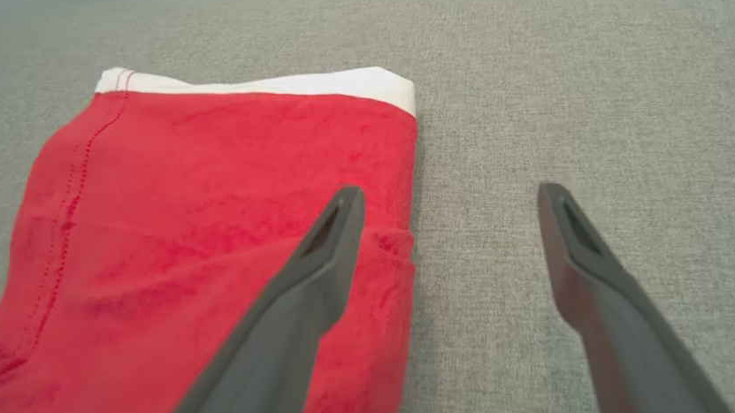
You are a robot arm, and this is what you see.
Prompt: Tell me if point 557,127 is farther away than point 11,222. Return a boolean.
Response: False

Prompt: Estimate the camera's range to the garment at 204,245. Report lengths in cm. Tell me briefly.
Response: From the lens, the garment at 204,245 is about 16 centimeters away.

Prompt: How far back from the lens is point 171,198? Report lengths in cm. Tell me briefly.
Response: Looking through the camera, point 171,198 is about 17 centimeters away.

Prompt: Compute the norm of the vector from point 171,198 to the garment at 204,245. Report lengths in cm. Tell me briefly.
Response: The garment at 204,245 lies at a distance from point 171,198 of about 3 centimeters.

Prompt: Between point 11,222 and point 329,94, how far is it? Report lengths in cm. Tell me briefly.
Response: A string stretched from point 329,94 to point 11,222 would measure 18 centimeters.

